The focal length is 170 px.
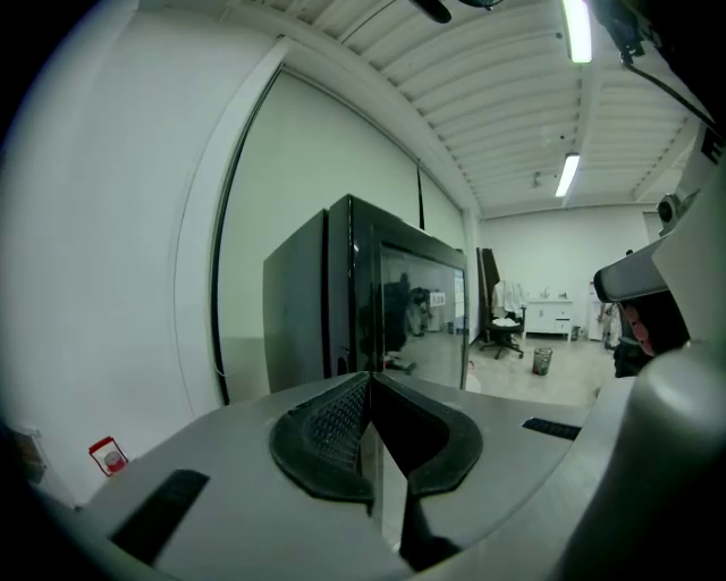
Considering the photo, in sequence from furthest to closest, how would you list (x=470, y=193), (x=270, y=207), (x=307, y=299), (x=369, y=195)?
(x=470, y=193) → (x=369, y=195) → (x=270, y=207) → (x=307, y=299)

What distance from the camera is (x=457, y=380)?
1.107 feet

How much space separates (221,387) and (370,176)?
64.54 inches

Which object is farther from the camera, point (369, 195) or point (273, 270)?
point (369, 195)

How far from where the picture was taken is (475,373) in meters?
1.758

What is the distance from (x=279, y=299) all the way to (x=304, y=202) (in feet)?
2.687

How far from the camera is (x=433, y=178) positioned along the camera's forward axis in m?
2.200

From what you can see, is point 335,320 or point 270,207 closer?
point 335,320

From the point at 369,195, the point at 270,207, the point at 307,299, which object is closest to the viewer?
the point at 307,299

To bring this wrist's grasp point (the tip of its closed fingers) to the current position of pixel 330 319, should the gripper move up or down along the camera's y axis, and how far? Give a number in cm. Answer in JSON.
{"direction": "up", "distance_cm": 2.7}

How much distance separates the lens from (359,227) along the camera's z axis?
154 mm

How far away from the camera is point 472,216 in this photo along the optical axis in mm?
3043

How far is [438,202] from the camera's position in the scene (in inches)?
88.84

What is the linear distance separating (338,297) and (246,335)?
72.6cm

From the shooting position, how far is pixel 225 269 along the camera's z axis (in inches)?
23.69

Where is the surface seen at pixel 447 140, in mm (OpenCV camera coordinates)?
(1092, -2019, 1740)

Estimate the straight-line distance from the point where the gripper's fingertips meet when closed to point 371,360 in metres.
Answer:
0.039

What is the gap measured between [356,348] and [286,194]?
3.154 ft

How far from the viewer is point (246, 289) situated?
2.183 ft

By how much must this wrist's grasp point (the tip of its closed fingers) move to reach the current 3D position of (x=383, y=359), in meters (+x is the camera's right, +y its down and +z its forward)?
(0.009, 0.013, 0.047)

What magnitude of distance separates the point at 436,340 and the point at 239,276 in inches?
30.76

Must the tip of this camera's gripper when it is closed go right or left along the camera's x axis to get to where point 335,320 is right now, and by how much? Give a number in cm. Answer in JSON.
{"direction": "left", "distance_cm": 3.6}

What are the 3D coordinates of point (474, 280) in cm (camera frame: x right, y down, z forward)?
(206.9, -17.2, 295.6)

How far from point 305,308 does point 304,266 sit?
48mm

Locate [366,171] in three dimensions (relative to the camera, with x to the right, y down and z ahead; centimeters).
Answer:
(0.5, -96.2, 123.6)

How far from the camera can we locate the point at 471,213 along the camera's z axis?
9.833 feet

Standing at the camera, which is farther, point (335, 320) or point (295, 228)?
point (295, 228)
